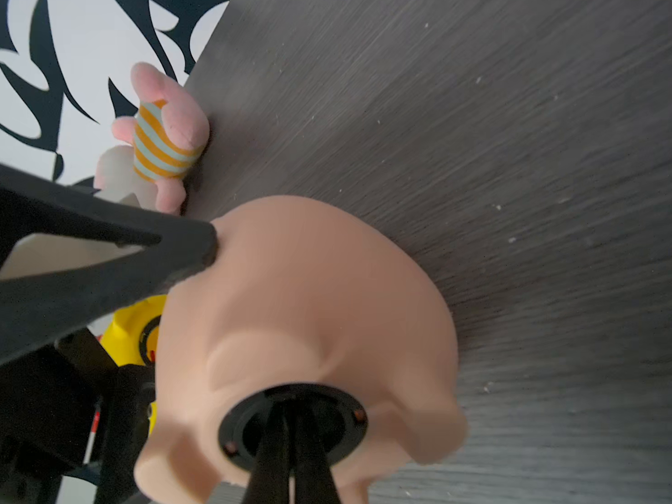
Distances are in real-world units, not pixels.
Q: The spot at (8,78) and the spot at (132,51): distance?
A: 17.1 centimeters.
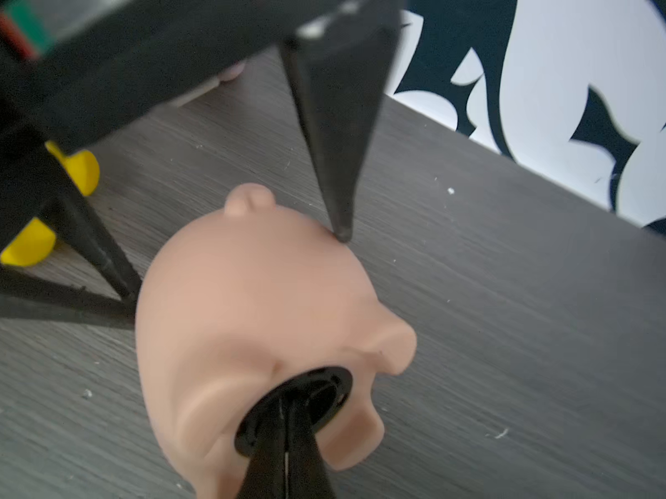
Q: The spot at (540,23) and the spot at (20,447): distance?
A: 53.3 centimeters.
